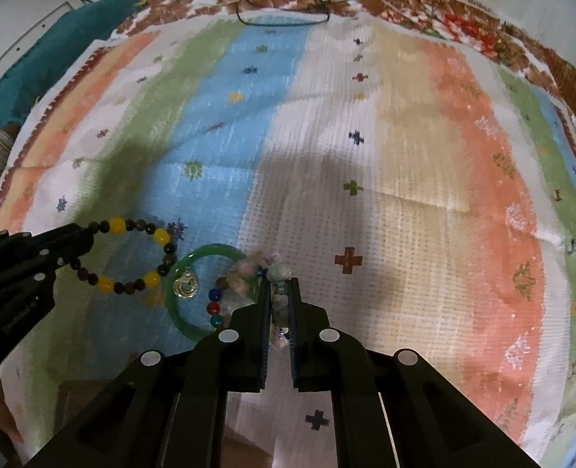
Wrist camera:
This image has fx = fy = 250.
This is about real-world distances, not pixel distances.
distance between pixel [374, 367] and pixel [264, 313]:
1.8 in
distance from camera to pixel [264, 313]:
3.7 in
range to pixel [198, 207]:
7.9 in
